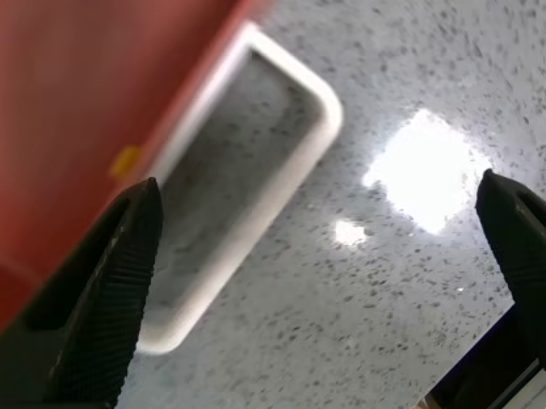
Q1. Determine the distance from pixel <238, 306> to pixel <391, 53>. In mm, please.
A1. 154 mm.

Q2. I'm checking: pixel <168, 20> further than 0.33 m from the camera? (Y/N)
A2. N.

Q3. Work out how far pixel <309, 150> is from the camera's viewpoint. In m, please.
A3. 0.178 m.

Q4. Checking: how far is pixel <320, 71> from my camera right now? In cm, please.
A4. 20.4 cm.

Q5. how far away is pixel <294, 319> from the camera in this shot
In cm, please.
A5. 23.8 cm.

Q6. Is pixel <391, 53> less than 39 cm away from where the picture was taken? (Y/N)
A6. Y.

